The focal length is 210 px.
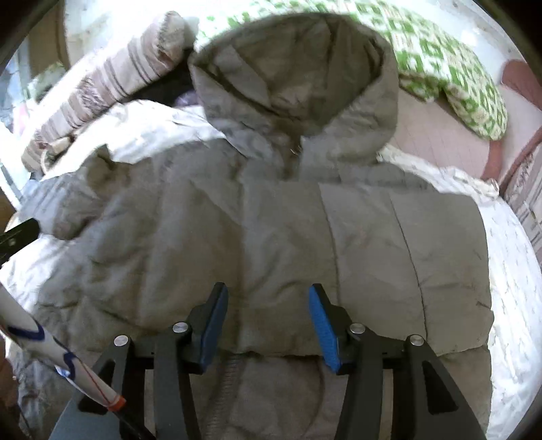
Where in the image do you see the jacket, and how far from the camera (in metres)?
(271, 237), 0.164 metres

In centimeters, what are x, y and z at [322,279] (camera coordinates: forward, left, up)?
(14.5, -4.0, -3.3)

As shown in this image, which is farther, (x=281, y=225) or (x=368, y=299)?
(x=281, y=225)

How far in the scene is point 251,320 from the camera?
128mm

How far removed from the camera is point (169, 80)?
15.64 inches

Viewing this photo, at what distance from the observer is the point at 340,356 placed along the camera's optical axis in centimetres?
6.3

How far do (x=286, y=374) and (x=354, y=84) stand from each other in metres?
0.322

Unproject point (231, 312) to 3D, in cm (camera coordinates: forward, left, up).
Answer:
(13.2, 2.4, -5.3)

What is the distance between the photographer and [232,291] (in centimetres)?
13.8

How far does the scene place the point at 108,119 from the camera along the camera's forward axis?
0.379 m

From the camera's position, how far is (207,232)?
0.159 metres

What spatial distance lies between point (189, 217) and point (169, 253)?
0.117 feet

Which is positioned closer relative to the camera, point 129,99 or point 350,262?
point 350,262

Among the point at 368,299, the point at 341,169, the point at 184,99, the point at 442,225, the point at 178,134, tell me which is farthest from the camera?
the point at 184,99

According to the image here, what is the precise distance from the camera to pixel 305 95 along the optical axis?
245 millimetres

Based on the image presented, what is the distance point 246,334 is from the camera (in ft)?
0.409

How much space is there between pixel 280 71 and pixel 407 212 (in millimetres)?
230

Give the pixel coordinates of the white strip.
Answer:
[52,350]
